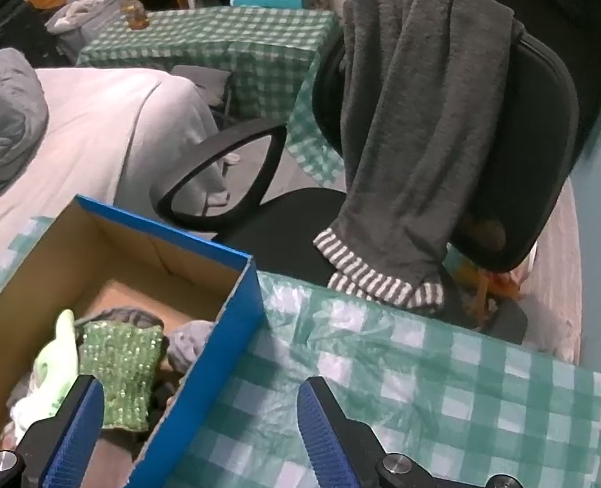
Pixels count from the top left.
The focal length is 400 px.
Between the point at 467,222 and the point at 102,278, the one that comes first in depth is the point at 102,278.
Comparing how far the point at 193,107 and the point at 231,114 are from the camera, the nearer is the point at 193,107.
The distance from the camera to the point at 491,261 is 59.2 centimetres.
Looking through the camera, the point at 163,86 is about 114.7 centimetres away.
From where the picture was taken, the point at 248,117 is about 167.2 centimetres away.
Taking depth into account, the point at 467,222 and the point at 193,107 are 93.7 centimetres apart.
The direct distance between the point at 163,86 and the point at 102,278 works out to 90.8 centimetres.
